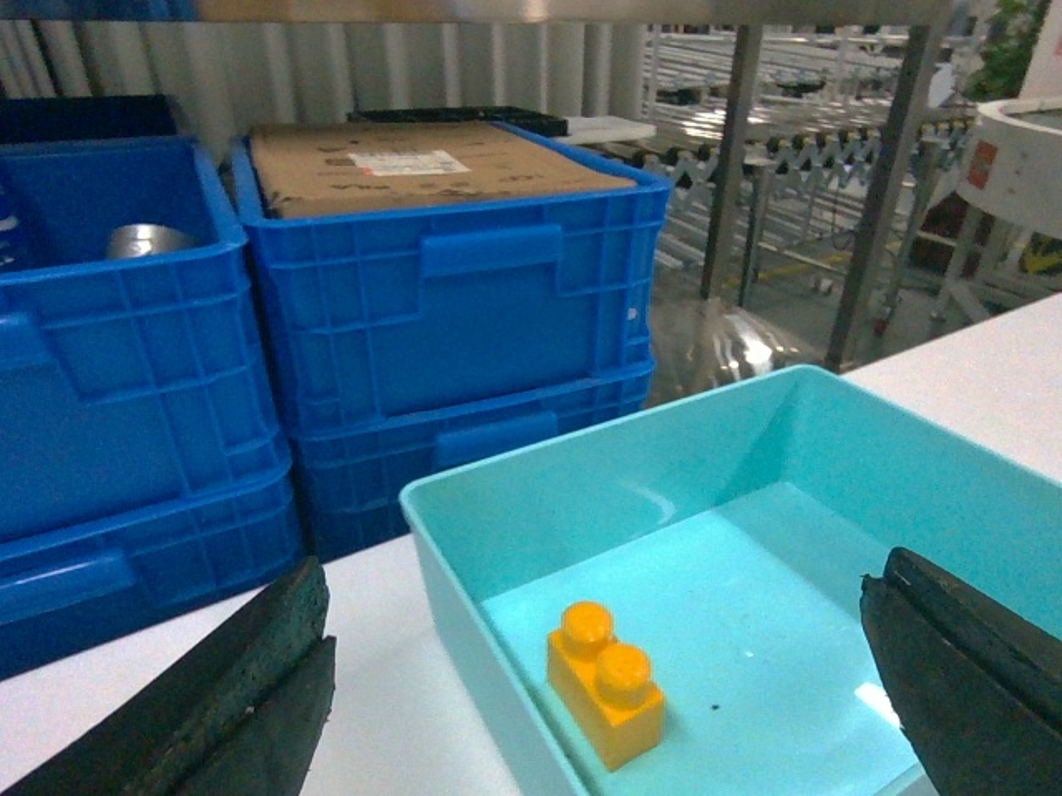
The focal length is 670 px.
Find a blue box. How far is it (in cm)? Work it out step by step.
Position in the image: (425, 307)
Edges: (263, 291), (664, 216)
Apparent size = √((664 − 263)² + (291 − 216)²) = 408 px
Physical size ≈ 30.8 cm
Depth = focal length × physical size ÷ apparent size = 670 × 30.8 ÷ 408 = 50.6 cm
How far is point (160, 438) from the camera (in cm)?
40.6
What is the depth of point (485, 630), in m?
0.273
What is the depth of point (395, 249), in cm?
45.4
